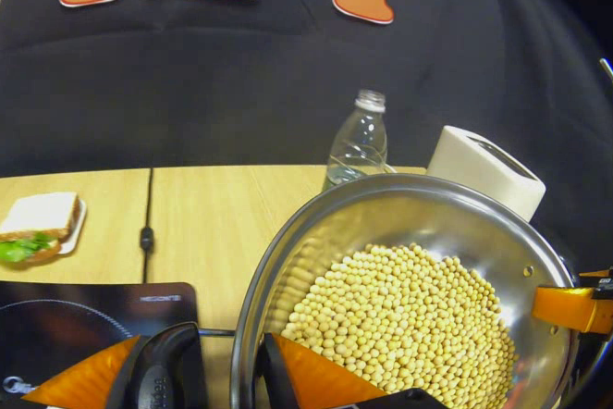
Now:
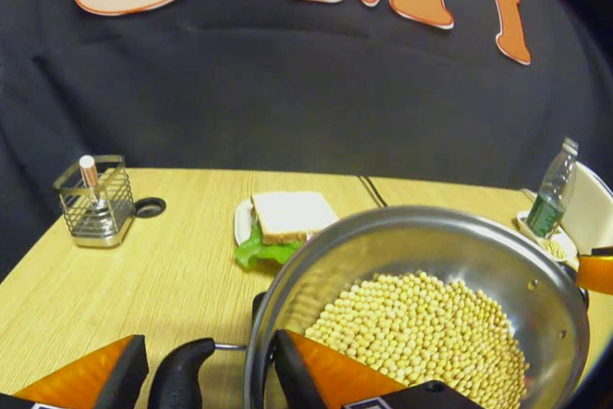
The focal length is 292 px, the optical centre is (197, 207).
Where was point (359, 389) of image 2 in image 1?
on the gripper
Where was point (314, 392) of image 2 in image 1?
on the gripper
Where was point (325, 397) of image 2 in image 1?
on the gripper
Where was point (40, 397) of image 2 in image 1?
on the gripper
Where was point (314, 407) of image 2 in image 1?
on the gripper
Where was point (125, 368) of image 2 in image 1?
on the gripper
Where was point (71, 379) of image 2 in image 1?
on the gripper
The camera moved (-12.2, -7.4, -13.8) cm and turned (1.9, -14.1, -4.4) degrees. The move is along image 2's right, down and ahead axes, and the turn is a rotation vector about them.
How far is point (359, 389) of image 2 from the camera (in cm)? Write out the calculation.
Match in image 1: it moves with the camera, so can't triangulate
Estimated depth ≈ 6.9 cm
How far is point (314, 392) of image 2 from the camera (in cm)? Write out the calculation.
Match in image 1: it moves with the camera, so can't triangulate
Estimated depth ≈ 7.4 cm
